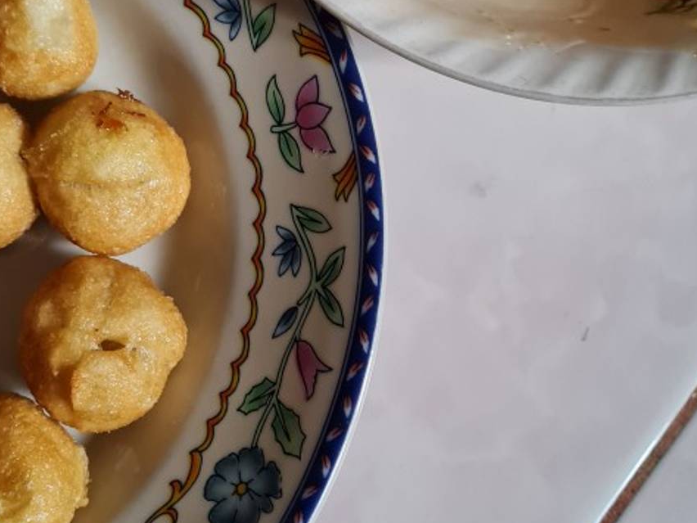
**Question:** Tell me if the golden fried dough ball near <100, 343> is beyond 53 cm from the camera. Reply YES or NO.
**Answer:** NO

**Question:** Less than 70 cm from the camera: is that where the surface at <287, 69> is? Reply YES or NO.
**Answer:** YES

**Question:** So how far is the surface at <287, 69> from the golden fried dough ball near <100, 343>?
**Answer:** Straight line: 7.1 cm.

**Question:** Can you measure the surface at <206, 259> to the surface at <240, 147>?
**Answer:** Around 2.6 cm.

